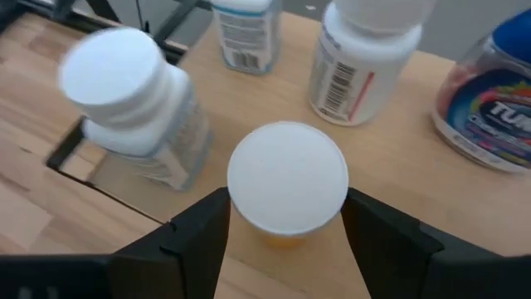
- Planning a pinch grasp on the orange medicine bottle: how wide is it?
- approx. 4.4 centimetres
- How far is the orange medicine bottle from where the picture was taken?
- approx. 9.7 centimetres
